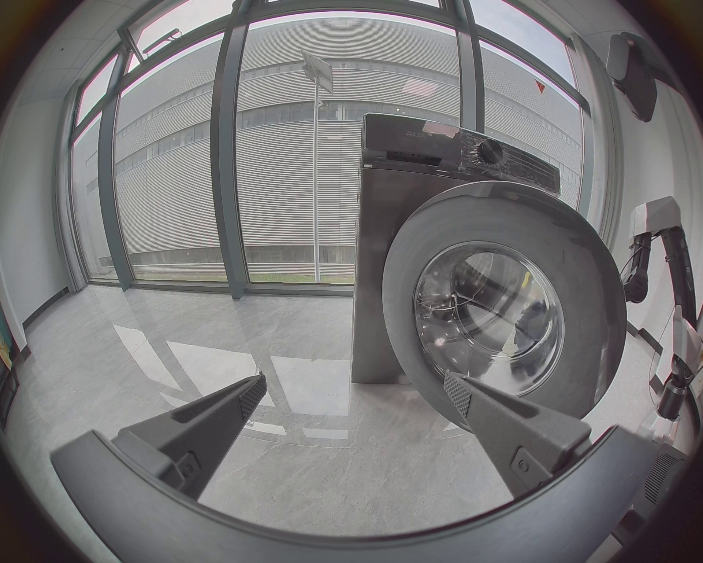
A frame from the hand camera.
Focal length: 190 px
Seen from the camera, of the point at (x=250, y=283) and the point at (x=270, y=446) the further one is the point at (x=250, y=283).
Seen from the camera, of the point at (x=226, y=150) and the point at (x=210, y=313) the further one is the point at (x=210, y=313).
The depth of the point at (x=242, y=201) is 107 cm.
The range from the camera to the point at (x=225, y=296) is 123 cm.
The estimated depth of the point at (x=245, y=251) from the camera is 122 cm.
The actual distance between the point at (x=250, y=283) and the point at (x=225, y=296) is close to 21 cm.
